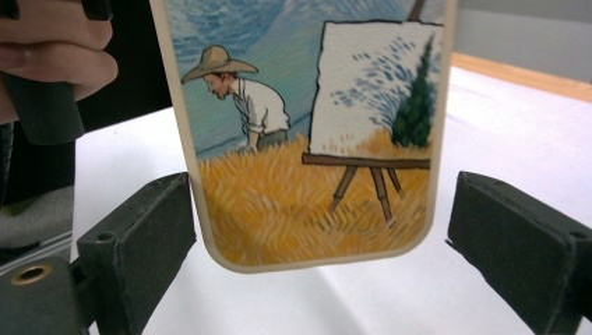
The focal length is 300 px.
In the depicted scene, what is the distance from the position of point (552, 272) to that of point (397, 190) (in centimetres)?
4.6

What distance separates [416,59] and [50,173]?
4.852ft

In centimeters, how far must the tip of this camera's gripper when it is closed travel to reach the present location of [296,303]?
11.4

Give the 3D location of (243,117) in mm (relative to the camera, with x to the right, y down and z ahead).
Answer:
(-16, -15, 91)

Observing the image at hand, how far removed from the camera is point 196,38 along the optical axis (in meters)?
0.082

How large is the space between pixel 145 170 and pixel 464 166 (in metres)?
0.305

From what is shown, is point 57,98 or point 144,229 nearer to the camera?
point 144,229

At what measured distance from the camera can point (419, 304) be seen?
18.0 cm

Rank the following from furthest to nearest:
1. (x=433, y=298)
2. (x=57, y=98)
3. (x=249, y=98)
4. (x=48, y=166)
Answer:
1. (x=48, y=166)
2. (x=433, y=298)
3. (x=57, y=98)
4. (x=249, y=98)

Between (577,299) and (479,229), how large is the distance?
0.078 ft

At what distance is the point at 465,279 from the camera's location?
0.615ft

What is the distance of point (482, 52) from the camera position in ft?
4.676

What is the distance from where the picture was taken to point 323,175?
9.8 cm

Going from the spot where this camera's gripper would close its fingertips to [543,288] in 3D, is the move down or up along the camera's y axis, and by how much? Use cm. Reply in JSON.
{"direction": "down", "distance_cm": 1.9}

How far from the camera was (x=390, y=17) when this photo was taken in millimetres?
74

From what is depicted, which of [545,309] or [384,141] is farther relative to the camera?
[384,141]

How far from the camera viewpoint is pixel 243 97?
89 millimetres

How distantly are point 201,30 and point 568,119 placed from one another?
36.8 cm

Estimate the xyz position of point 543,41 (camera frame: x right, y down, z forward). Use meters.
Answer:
(0.982, -0.498, 1.191)

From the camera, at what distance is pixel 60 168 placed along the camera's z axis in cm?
119.3

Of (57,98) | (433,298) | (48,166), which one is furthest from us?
(48,166)

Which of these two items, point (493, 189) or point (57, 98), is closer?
point (493, 189)

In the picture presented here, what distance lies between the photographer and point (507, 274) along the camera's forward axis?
7.2 cm

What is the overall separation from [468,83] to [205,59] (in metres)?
0.398

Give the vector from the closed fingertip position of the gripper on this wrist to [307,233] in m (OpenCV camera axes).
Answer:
(-0.005, 0.016, -0.008)

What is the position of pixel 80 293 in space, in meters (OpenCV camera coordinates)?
(-0.038, 0.022, 0.053)

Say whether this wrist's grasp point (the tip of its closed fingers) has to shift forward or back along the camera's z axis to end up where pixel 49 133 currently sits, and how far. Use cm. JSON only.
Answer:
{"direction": "forward", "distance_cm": 2.2}
